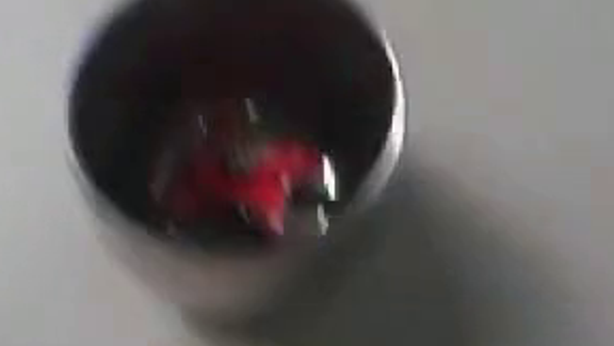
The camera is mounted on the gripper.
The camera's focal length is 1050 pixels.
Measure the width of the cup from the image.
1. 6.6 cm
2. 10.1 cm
1
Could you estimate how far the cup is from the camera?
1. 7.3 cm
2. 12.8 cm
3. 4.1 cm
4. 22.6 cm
4
